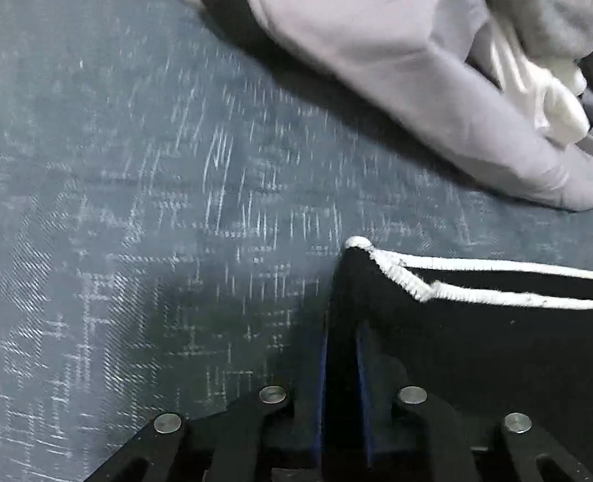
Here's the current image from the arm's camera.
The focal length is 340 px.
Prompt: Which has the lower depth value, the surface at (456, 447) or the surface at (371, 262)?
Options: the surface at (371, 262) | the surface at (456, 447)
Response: the surface at (456, 447)

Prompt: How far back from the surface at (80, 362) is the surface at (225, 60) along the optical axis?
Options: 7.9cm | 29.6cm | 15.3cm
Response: 7.9cm

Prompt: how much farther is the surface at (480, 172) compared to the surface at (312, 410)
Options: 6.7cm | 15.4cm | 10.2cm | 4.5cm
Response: 10.2cm

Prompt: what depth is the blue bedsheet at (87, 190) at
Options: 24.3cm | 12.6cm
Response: 12.6cm

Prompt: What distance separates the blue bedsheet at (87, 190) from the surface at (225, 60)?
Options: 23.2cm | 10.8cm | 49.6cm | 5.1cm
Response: 10.8cm

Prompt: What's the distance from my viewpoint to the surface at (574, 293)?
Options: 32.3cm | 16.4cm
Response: 16.4cm

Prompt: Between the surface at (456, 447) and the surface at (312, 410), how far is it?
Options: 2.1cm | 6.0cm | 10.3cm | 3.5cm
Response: 3.5cm

